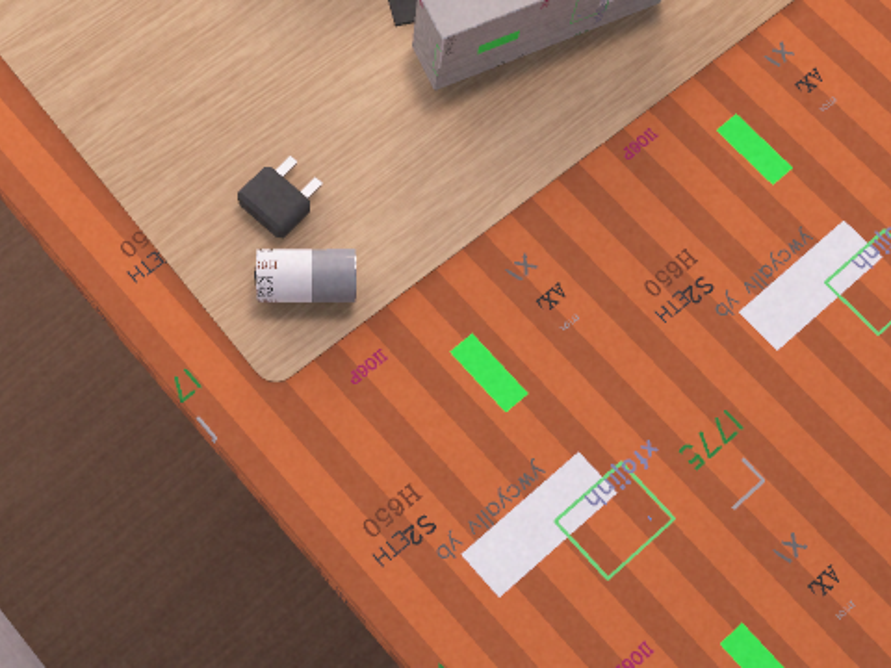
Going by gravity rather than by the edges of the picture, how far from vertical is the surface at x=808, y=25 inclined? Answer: about 90 deg
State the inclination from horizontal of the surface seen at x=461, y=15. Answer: about 0 deg
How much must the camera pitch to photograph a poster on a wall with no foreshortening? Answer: about 71 deg
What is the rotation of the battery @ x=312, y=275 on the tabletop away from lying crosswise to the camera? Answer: about 2 deg
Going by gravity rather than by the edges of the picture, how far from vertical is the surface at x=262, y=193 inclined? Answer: about 89 deg
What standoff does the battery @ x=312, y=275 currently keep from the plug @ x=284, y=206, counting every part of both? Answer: about 1.4 cm
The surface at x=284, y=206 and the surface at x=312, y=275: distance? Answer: about 5.6 cm
